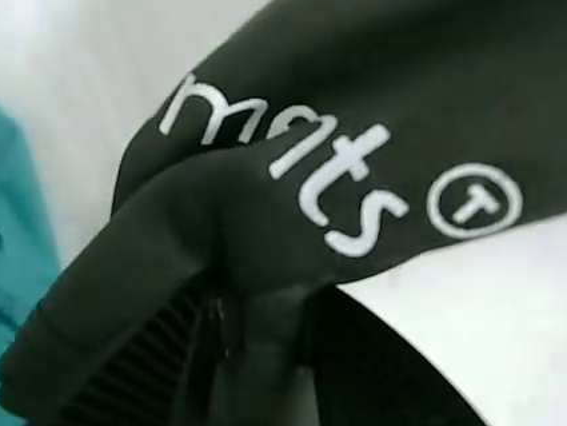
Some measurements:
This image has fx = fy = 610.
Compared with the spot at pixel (511,263), is the spot at pixel (379,351) closer to the camera? -> Yes.
For the spot at pixel (510,407) and the spot at pixel (192,313), whose distance to the camera is larger? -> spot at pixel (510,407)
Could you estimate how far the spot at pixel (87,164) is from the camera in meters? -> 0.182
What's the distance from my viewpoint to the spot at pixel (128,126) in meters? -> 0.178
how about the spot at pixel (130,357), is it farther than 0.2 m from the camera -> No.
